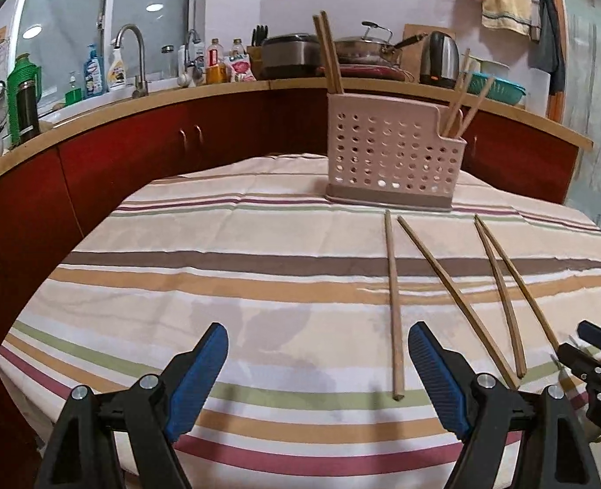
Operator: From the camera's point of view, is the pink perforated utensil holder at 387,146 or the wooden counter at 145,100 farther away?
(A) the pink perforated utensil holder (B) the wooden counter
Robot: (B)
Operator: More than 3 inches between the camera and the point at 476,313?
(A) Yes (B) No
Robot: (A)
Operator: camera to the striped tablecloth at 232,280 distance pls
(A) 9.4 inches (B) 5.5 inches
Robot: (A)
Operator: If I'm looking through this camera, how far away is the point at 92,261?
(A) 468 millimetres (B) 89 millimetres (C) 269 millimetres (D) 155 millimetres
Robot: (C)
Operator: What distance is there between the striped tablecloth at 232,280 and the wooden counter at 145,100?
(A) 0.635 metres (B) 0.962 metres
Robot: (A)
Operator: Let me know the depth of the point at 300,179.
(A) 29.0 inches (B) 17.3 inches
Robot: (B)
